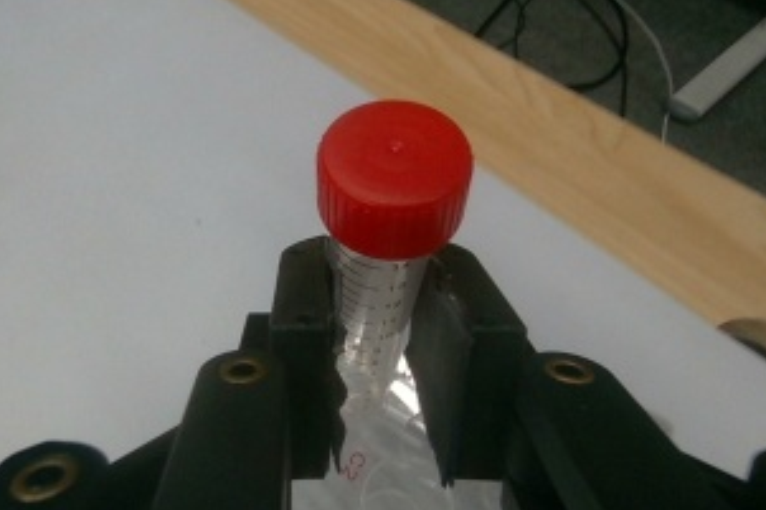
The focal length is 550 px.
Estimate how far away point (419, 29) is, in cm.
33.5
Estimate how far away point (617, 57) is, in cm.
125.6
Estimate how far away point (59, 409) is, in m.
0.19
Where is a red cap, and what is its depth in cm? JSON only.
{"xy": [396, 156], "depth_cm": 6.8}
